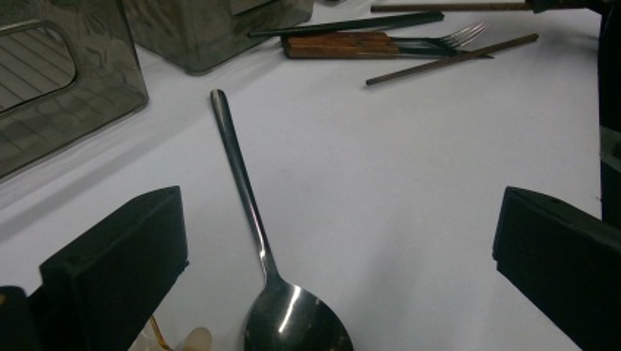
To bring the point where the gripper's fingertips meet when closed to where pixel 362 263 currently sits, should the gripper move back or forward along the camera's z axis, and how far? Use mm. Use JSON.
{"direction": "forward", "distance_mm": 34}

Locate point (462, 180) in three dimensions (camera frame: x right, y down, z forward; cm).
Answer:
(9.2, 0.3, 19.2)

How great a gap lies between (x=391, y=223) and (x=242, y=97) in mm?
128

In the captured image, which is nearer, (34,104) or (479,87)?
(34,104)

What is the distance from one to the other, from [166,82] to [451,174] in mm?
196

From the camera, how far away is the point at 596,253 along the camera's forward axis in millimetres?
61

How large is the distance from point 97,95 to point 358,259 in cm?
15.8

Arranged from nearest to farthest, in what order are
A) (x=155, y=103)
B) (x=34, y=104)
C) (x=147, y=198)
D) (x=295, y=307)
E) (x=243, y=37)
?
(x=147, y=198)
(x=295, y=307)
(x=34, y=104)
(x=155, y=103)
(x=243, y=37)

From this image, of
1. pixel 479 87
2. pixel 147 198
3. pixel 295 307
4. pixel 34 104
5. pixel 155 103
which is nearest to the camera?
pixel 147 198

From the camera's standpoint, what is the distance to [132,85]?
0.593ft

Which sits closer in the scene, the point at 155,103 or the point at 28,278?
the point at 28,278

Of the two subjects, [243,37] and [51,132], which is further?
[243,37]

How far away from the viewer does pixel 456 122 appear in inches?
9.09

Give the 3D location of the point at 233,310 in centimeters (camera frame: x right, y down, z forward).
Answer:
(-3.1, 5.4, 12.6)

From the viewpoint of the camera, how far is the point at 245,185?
0.168m

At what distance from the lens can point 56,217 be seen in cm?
14.2

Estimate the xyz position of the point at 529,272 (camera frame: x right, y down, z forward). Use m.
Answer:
(0.053, 0.023, 0.076)

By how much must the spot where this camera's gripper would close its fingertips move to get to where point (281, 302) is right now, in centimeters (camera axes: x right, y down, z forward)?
(-2.1, 4.1, 0.9)

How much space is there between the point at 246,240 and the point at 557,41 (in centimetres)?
41.3

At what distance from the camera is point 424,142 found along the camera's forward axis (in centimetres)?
21.1

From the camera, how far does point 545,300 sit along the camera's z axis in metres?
0.073

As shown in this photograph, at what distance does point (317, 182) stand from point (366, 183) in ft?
0.094

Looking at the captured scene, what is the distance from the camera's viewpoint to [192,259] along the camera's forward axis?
5.41 inches

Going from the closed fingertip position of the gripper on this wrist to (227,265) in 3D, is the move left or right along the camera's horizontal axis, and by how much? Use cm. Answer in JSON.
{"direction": "left", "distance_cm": 4.6}

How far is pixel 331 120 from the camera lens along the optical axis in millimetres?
212

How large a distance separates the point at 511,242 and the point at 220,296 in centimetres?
10.6

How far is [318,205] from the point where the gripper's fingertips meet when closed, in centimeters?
5.3
